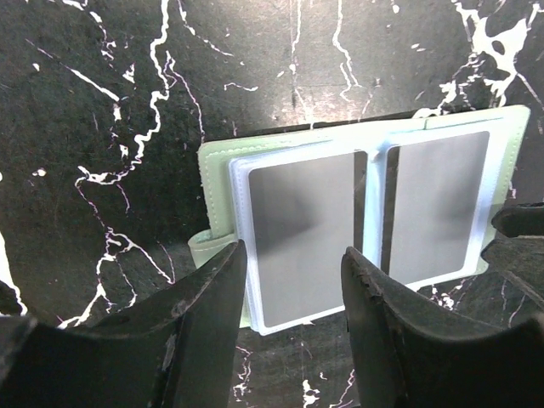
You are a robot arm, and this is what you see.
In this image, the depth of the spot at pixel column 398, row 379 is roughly 6.2 centimetres.
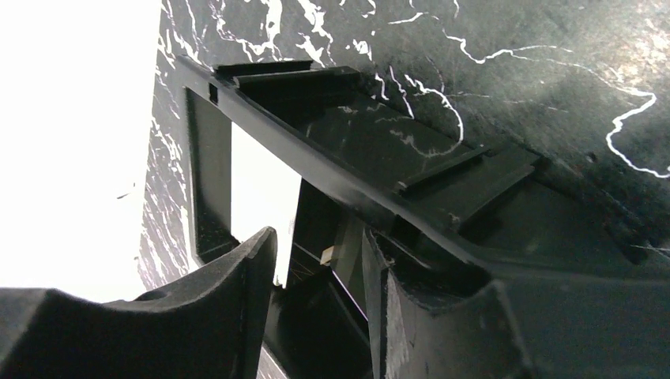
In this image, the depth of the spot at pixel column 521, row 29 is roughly 11.6 centimetres.
